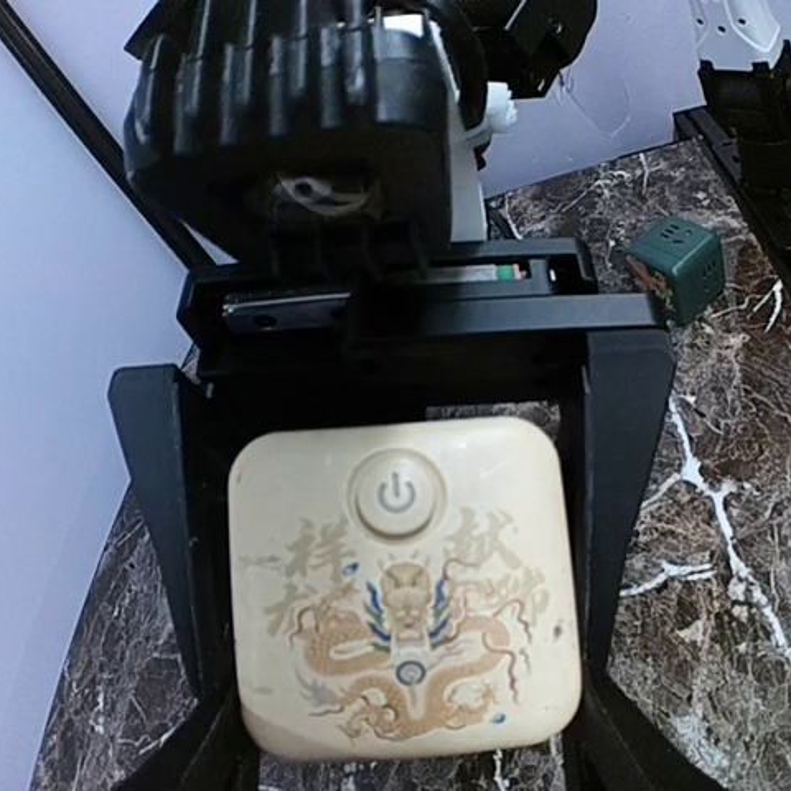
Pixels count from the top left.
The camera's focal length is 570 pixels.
The horizontal offset in the image from the tool tip to the dark green cube plug is 195 millimetres right.
The approach depth from the fingertips to the dark green cube plug is about 309 millimetres.
